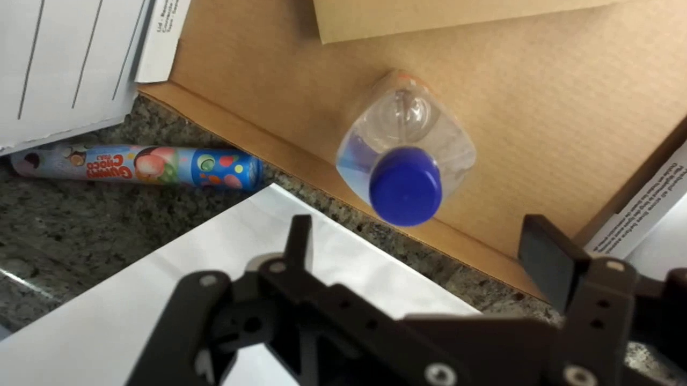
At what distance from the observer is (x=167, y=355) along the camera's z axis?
3.23 inches

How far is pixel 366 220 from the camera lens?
0.338m

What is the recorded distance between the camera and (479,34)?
0.299 m

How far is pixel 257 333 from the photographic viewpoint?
0.378 ft

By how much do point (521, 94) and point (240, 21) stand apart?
0.231 metres

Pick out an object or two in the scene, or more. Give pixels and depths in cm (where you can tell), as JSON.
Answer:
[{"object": "counter", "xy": [81, 225], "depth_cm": 37.7}, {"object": "blue cap", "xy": [406, 186]}]

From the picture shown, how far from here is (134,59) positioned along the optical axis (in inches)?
12.47

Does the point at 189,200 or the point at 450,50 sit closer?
the point at 450,50

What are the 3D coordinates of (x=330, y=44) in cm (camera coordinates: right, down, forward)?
(-1.2, -11.8, 31.0)

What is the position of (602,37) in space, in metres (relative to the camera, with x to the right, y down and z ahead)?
(0.190, -0.116, 0.292)

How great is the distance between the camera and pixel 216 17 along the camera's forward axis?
1.035ft

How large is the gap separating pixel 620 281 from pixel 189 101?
322 mm

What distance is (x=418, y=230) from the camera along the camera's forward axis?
0.328 m

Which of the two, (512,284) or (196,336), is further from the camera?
(512,284)

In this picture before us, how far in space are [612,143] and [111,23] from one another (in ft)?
1.280

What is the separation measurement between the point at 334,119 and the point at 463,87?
107mm

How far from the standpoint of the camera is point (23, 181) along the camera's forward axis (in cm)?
37.4

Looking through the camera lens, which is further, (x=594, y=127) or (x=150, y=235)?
(x=150, y=235)
